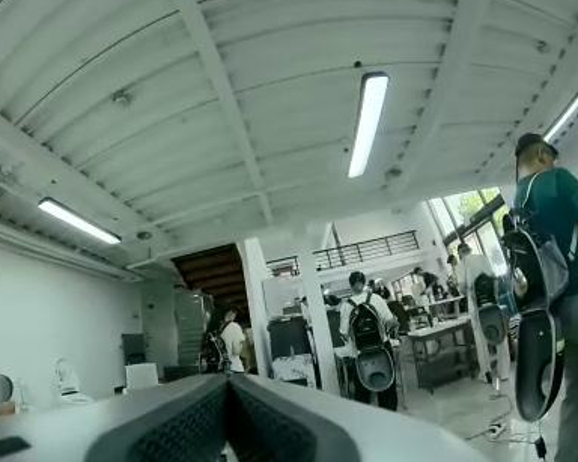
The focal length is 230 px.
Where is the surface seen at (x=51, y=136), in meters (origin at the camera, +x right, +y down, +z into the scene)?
(-1.877, -0.899, 1.179)

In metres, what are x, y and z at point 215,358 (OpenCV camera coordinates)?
(-0.635, 1.188, 1.798)

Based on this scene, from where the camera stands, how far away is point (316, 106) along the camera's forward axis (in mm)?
1939

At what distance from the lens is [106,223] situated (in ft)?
7.94

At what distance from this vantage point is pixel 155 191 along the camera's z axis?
90.33 inches

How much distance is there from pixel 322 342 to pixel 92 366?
3551 mm

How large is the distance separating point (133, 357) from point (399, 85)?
5378 millimetres

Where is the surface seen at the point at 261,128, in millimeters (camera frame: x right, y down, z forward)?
(-223, -940, 2009)

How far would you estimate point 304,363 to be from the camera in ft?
7.39

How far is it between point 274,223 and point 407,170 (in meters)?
1.92

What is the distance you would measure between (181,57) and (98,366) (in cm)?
424.0

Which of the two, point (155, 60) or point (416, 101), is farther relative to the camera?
point (416, 101)

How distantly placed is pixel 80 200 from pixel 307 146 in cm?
264.3

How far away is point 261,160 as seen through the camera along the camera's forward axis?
2385 mm

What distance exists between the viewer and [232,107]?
5.090ft

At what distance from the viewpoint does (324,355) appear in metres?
2.62

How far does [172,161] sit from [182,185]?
16.11 inches

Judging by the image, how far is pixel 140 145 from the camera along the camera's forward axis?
66.76 inches

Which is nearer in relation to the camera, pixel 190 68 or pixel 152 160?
pixel 190 68

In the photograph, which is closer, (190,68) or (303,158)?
(190,68)

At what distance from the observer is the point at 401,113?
2.21 meters
